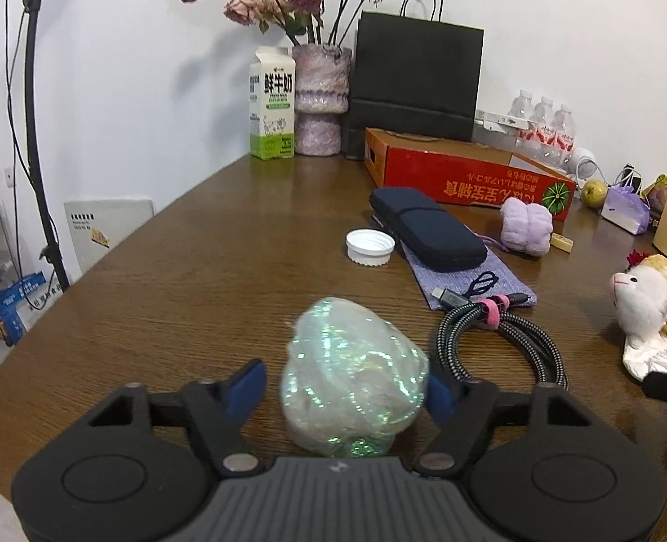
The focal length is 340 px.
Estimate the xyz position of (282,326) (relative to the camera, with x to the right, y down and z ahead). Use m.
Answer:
(-0.032, 0.035, 0.207)

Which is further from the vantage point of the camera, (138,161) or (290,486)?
(138,161)

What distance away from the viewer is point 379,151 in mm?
453

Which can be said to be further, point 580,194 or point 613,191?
point 580,194

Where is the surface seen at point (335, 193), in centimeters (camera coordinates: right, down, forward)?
(0.2, -10.7, 45.3)

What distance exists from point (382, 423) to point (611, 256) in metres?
0.46

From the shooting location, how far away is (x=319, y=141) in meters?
0.66

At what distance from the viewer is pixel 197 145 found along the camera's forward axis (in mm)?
782

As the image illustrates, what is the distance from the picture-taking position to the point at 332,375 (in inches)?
4.32

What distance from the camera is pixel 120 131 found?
2.512ft

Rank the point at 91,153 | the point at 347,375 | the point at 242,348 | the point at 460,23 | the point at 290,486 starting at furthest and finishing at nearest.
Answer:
1. the point at 91,153
2. the point at 460,23
3. the point at 242,348
4. the point at 347,375
5. the point at 290,486

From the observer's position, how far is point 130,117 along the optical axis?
0.74 metres

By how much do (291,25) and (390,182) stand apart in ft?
1.35

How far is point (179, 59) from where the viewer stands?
0.67m

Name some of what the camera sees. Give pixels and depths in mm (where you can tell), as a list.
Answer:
- white cap (370, 247): 274 mm
- coiled cable (507, 333)

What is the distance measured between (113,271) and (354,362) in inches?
9.71

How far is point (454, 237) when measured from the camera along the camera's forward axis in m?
0.28

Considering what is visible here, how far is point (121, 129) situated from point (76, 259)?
559 mm
